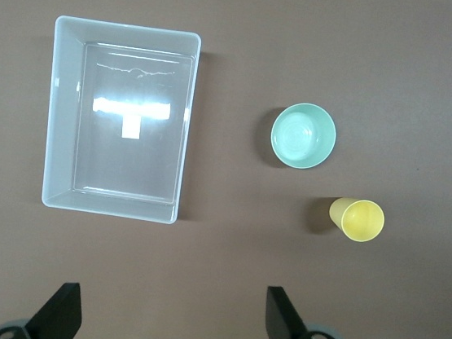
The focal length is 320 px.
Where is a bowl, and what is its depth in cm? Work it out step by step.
Location: (304, 135)
Endpoints: (303, 103), (303, 169)
Apparent size = 169 − 103 = 66 px
True size ≈ 12.4 cm
Distance from the camera = focal length × true size / apparent size = 320 × 12.4 / 66 = 60.1 cm
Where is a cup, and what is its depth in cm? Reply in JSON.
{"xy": [358, 218], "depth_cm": 61.0}
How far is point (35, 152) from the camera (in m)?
0.64
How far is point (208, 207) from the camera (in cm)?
64.9
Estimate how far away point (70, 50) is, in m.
0.57
